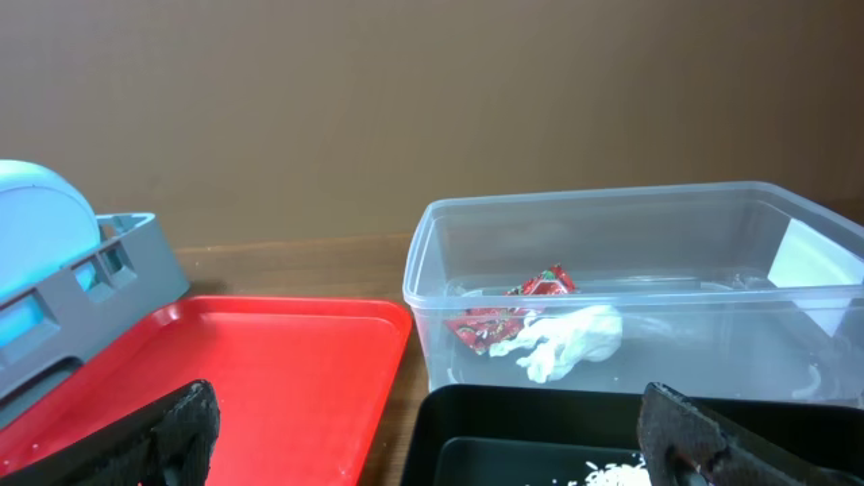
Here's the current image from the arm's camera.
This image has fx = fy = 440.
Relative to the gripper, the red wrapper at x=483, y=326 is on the right.
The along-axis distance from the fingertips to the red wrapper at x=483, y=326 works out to 6 inches.
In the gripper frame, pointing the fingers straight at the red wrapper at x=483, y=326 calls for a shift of 1 inch right and 4 inches down.
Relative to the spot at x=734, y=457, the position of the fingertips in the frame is higher.
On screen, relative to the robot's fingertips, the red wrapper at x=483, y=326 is higher.
